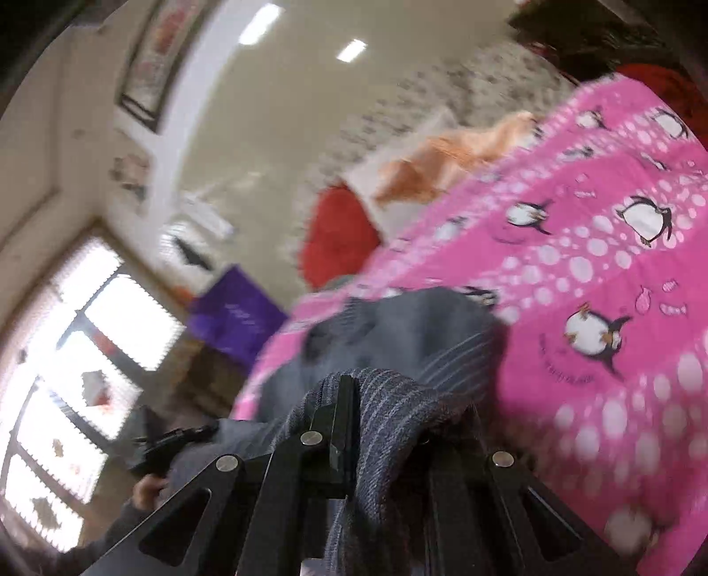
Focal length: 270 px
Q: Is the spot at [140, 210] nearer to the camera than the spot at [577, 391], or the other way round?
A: The spot at [577, 391].
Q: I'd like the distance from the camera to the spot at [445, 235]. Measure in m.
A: Roughly 0.296 meters.
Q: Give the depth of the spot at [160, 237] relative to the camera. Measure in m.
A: Roughly 1.879 meters.
